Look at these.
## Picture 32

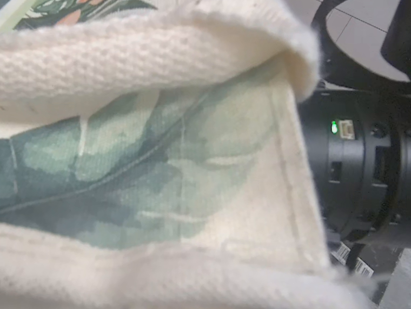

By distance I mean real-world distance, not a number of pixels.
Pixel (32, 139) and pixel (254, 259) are 57 millimeters apart.
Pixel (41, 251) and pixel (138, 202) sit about 24 millimeters from each other.
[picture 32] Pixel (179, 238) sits 77 millimeters from the camera.
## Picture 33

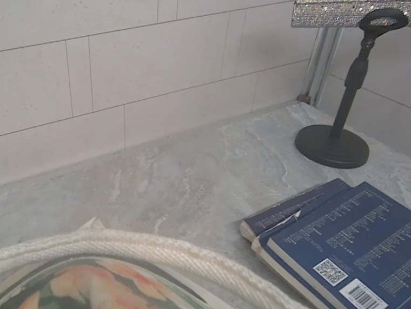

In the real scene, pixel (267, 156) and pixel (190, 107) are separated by 166 millimeters, point to point.
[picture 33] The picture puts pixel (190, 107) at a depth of 712 millimeters.
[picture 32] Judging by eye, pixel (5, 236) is 72 millimeters from the camera.
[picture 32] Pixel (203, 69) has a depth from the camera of 91 millimeters.
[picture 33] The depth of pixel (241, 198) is 568 millimeters.
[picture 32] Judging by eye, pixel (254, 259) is 73 millimeters from the camera.
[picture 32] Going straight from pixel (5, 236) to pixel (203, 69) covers 59 millimeters.
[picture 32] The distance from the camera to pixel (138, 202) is 80 millimeters.
